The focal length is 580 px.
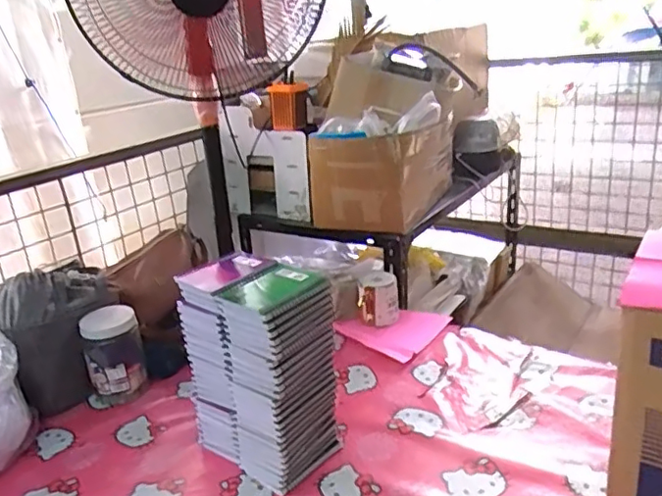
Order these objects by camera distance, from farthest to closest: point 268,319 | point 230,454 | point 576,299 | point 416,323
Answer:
point 576,299
point 416,323
point 230,454
point 268,319

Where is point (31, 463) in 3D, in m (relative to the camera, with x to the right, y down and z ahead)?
(-0.468, 0.337, 0.889)

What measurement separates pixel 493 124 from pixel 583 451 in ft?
3.377

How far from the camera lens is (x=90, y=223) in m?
1.220

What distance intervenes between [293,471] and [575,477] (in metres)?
0.377

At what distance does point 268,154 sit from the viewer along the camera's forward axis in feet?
4.514

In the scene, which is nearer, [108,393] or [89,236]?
[108,393]

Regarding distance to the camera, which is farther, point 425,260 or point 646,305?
point 425,260

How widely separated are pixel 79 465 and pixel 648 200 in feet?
5.436

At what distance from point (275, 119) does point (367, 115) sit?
10.00 inches

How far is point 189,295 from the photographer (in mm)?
814

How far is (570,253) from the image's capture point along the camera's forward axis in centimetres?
195.9

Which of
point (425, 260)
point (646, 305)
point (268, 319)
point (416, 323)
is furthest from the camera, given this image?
point (425, 260)

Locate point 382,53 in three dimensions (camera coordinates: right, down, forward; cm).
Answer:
(11.3, -42.8, 129.5)

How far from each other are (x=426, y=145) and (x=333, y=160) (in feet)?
0.826

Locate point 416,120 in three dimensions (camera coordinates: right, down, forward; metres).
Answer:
(0.174, -0.263, 1.215)

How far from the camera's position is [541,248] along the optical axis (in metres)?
1.983

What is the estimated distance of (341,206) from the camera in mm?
1257

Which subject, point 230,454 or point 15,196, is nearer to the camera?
point 230,454

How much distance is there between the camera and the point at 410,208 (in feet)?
4.037

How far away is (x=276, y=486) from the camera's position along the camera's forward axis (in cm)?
81.5

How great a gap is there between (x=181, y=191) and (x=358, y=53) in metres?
0.524

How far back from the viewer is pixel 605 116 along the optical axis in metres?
1.754
